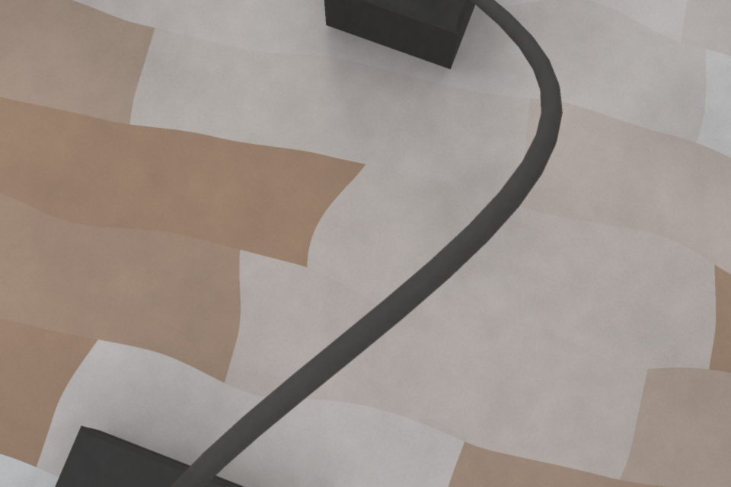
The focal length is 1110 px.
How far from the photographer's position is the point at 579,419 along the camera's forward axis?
1.470 ft

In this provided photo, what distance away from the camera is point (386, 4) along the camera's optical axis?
44.3 cm

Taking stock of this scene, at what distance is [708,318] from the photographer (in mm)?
457

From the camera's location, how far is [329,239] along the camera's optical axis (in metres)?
0.46

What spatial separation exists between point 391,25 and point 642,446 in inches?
7.81

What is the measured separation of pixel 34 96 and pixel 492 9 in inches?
8.19

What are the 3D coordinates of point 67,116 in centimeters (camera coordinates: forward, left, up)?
(47.5, 12.7, 5.4)

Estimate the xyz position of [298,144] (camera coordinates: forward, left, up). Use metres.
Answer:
(0.473, 0.029, 0.042)

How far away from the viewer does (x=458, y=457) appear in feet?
1.46

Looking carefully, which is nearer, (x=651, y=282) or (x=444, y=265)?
(x=444, y=265)

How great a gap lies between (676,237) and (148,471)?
23.4cm

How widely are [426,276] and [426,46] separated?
0.25m

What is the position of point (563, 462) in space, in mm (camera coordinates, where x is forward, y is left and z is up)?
(444, -79, -87)

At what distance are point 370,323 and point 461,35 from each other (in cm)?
26.5

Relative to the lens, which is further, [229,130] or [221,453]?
[229,130]

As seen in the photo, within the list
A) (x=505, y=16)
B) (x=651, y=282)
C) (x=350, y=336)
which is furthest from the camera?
(x=651, y=282)

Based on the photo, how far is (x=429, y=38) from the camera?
45.6cm

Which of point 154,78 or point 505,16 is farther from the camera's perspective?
point 154,78

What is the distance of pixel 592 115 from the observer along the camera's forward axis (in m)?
0.48

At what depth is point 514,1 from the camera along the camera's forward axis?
1.600 feet

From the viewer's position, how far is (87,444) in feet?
1.35

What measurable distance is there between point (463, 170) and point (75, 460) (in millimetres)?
195

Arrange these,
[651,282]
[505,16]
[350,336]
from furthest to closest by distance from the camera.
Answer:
[651,282]
[505,16]
[350,336]
